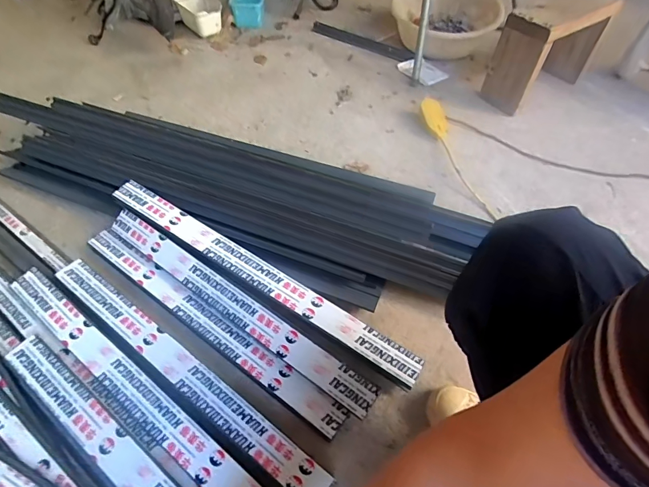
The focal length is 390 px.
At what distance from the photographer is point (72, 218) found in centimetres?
91.7

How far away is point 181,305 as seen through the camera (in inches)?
30.17

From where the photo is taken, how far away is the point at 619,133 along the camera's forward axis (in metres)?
1.164

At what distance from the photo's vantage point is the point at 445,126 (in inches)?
42.72

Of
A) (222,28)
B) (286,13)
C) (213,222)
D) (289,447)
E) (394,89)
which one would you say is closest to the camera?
(289,447)

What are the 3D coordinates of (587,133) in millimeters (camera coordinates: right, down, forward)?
(760, -317, 1139)

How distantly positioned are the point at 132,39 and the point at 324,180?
1.108 meters

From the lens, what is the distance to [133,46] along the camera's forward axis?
1414 mm

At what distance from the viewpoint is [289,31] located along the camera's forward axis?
1525 mm

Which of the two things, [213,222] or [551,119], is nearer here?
[213,222]

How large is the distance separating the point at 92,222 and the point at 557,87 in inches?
54.81

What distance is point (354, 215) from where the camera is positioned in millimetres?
799

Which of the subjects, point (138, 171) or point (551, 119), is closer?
point (138, 171)

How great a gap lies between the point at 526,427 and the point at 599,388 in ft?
0.240

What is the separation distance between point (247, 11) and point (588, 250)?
155.9 centimetres

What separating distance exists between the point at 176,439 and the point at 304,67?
115.7 cm

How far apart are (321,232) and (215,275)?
0.226m

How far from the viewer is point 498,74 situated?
1.141 metres

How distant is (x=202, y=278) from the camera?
2.504 ft

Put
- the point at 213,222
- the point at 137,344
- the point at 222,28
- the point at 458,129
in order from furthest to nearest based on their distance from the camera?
the point at 222,28
the point at 458,129
the point at 213,222
the point at 137,344

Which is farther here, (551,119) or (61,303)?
(551,119)

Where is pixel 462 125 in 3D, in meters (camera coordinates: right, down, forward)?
(0.388, -0.332, 1.107)

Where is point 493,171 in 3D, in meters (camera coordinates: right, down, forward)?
(0.447, -0.191, 1.045)
